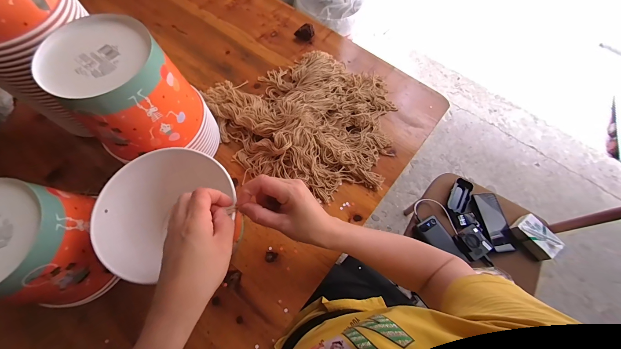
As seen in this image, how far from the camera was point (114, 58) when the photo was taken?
12.39 inches

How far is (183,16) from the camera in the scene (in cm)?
62.6

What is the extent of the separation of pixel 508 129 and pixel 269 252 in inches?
57.86

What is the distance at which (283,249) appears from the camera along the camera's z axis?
429mm

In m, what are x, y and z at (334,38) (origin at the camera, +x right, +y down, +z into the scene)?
(0.055, -0.313, 0.603)

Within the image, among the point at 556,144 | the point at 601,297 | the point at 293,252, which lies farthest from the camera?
the point at 556,144

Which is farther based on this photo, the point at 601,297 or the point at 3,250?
the point at 601,297

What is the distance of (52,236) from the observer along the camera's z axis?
29.8 centimetres

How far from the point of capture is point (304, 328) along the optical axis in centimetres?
49.3

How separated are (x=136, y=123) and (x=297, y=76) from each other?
1.020 ft

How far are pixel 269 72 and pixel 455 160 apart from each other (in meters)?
1.072

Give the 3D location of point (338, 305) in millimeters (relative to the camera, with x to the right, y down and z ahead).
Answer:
(54, 254, 507)

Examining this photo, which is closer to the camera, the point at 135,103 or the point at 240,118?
the point at 135,103

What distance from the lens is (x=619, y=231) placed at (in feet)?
3.766

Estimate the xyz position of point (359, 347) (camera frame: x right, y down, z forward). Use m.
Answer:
(0.053, 0.184, 0.278)

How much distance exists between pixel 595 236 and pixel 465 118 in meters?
0.747

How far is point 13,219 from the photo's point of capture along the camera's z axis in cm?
29.8

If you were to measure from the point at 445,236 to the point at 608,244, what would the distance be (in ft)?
3.319

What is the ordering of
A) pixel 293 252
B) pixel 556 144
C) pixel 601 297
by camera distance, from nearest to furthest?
pixel 293 252 → pixel 601 297 → pixel 556 144

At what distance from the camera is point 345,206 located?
45.8cm

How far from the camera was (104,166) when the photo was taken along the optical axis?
1.546ft

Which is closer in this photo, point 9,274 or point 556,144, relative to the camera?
point 9,274

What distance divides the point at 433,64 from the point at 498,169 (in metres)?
0.698
